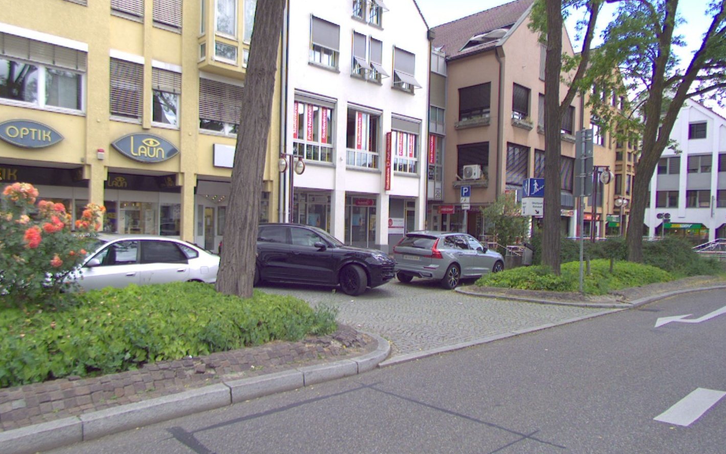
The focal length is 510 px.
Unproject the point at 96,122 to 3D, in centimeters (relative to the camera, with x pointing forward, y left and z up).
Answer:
(1568, 855, 324)

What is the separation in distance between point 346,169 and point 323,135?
1950mm

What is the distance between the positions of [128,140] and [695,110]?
5568cm

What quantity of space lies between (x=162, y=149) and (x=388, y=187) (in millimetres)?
11803

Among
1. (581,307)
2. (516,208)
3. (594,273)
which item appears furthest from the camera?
(516,208)

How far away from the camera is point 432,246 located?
590 inches

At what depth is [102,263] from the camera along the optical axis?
9.72m

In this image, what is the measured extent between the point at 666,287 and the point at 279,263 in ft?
34.6

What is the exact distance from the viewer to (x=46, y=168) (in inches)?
654

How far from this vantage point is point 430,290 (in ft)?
47.5

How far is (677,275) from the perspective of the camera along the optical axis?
16.5 m

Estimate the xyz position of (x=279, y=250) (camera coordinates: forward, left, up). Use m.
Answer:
(12.89, 2.14, -0.58)

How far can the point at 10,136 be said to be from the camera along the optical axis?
45.5ft

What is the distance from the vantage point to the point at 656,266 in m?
16.4

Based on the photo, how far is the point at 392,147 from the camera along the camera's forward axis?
25.4 meters

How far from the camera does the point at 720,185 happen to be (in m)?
52.3

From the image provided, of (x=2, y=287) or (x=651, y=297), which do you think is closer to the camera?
(x=2, y=287)

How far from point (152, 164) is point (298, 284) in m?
7.35

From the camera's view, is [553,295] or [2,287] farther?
[553,295]

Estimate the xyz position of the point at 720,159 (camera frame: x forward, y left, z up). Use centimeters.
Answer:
(5234, -3413, 626)

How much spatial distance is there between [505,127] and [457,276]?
624 inches

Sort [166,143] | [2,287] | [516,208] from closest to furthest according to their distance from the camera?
[2,287] → [166,143] → [516,208]

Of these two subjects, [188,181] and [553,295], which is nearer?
[553,295]
